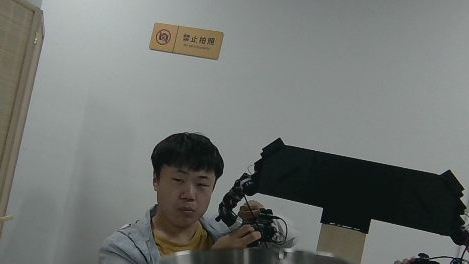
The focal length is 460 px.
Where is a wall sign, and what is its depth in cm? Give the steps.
Location: (170, 38)
Edges: (152, 35), (220, 45)
Span in pixels = sqrt((220 - 152)^2 + (45 - 35)^2) = 69 px
Actual span: about 38.8 cm
Distance = focal length * actual span / span in pixels = 460 * 38.8 / 69 = 258.7 cm
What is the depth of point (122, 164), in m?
2.53
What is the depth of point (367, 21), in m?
2.29
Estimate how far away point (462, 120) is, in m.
2.15
